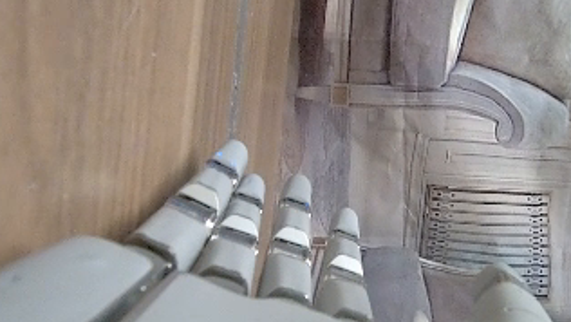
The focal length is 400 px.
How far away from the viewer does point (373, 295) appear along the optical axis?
503mm

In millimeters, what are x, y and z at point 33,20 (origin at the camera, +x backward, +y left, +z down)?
(-91, 49, -25)

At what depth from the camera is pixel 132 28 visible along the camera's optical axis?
13.1 cm

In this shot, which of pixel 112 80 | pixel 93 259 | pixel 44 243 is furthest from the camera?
pixel 112 80

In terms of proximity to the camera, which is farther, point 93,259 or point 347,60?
point 347,60

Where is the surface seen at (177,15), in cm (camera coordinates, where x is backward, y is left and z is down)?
(-16.5, 3.9, -4.9)

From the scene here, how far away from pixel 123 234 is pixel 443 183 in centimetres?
44.1

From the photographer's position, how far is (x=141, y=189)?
14.4 centimetres

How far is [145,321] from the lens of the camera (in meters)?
0.07

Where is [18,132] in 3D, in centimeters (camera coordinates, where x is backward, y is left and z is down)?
(-8.9, 5.2, -0.4)

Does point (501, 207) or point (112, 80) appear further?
point (501, 207)

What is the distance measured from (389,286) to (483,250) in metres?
0.13

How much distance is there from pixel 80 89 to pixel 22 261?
0.05 meters

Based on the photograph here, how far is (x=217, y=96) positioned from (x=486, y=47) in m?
0.42

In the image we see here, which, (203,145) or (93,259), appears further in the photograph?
(203,145)

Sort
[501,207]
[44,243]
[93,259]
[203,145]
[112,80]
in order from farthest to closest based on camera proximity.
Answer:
[501,207] → [203,145] → [112,80] → [44,243] → [93,259]

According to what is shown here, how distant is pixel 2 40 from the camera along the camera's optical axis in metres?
0.08

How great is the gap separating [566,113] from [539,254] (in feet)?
0.57

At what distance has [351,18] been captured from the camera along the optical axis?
0.51 m

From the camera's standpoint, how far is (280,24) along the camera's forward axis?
1.395 ft

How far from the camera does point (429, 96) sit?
49.0cm

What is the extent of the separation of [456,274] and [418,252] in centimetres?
5.9

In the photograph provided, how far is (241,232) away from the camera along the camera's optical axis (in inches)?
4.74
